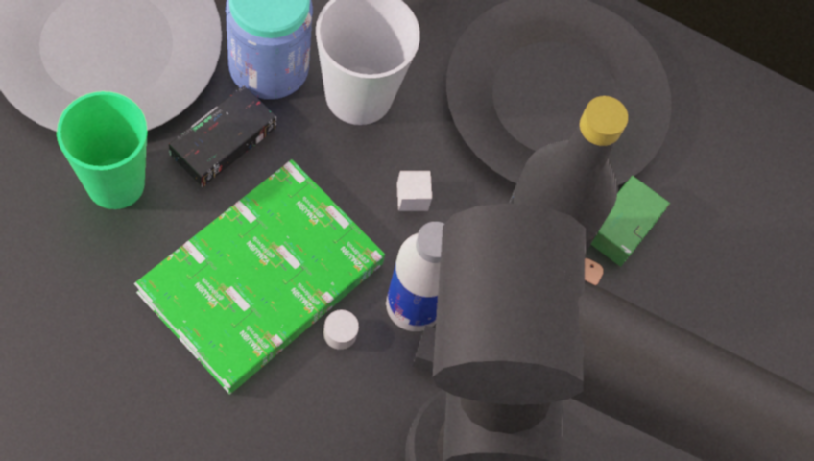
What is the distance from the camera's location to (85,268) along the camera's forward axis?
1.104 meters

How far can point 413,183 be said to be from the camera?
113.9 centimetres

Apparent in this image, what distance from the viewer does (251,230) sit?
111.0cm

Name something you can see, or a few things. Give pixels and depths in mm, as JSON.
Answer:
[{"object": "cube", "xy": [414, 190], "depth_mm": 1137}, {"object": "bottle", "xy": [417, 279], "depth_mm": 1011}]

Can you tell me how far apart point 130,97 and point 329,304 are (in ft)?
0.907

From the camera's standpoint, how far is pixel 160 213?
3.712 feet

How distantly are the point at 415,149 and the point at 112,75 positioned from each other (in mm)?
291

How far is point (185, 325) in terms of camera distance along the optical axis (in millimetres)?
1070

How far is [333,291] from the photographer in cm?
109.6

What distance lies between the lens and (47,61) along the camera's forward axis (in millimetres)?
1174

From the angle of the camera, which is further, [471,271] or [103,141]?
[103,141]

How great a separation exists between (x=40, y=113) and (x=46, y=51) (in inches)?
2.91

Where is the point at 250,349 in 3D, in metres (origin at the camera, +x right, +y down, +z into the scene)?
(-0.133, 0.101, 1.068)

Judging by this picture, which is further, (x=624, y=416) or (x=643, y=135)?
(x=643, y=135)

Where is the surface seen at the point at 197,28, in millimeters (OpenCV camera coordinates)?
(-200, -192, 1195)

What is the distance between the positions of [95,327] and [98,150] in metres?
0.160

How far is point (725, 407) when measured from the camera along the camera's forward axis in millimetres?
722
